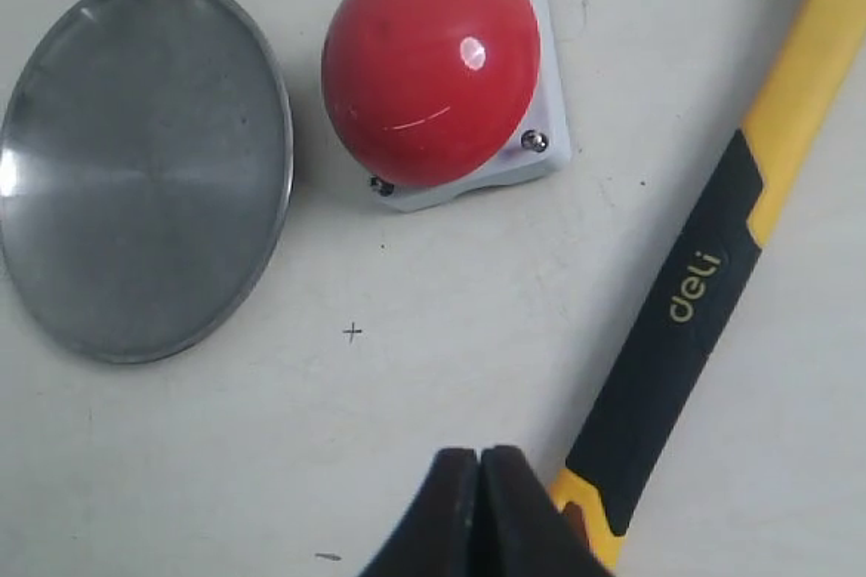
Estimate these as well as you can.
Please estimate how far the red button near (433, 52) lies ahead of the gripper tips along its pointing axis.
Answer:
It's 16.8 centimetres.
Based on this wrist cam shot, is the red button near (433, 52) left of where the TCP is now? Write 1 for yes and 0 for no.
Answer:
1
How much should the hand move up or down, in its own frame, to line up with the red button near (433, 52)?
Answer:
It's 6.5 centimetres up in the gripper's frame.
